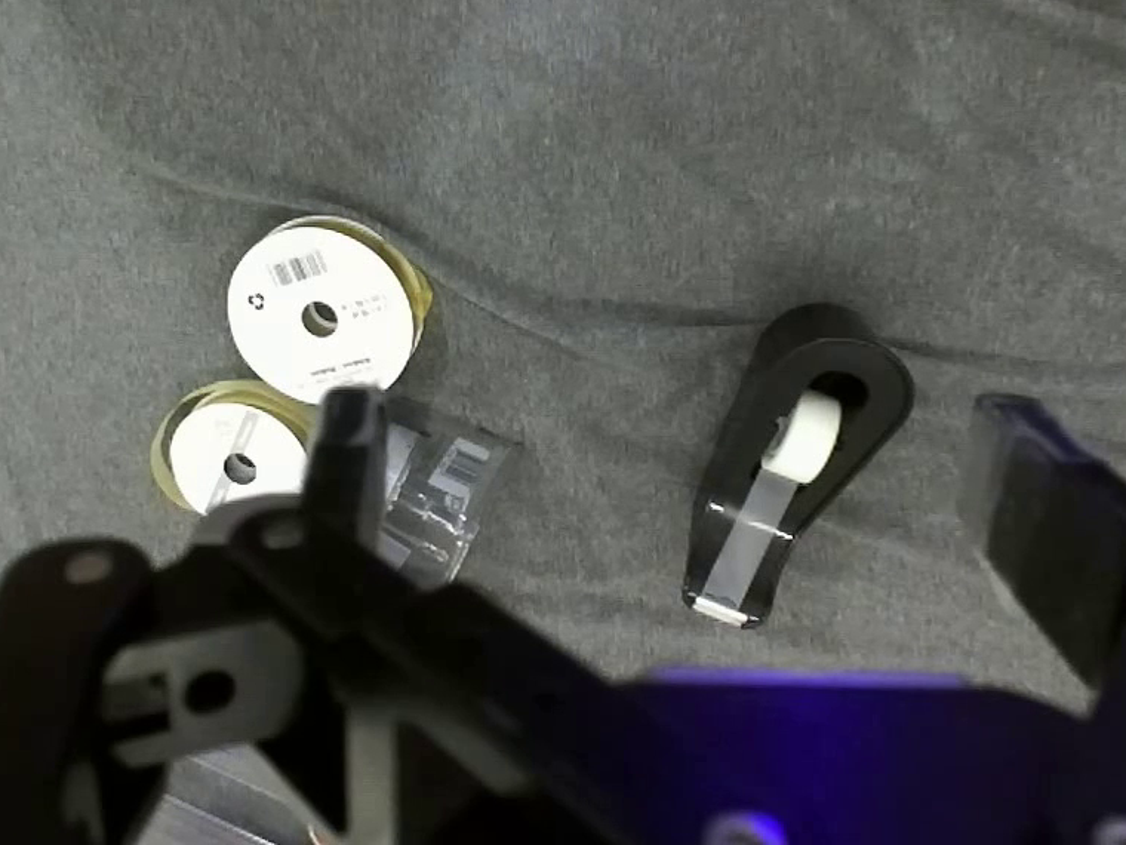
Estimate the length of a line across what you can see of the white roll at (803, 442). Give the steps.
Real size ≈ 4.3 cm
Edges: (785, 476), (829, 397)
Size in pixels = √((829 − 785)² + (476 − 397)²) = 90 px
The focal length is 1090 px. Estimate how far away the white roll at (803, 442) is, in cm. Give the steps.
Depth = focal length × real size / size in pixels = 1090 × 4.3 / 90 = 52.1 cm
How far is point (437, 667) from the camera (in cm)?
8.7
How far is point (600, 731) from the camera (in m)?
0.079
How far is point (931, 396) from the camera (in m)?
0.543
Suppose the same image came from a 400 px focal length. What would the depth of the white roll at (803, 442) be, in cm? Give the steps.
Depth = focal length × real size / size in pixels = 400 × 4.3 / 90 = 19.1 cm
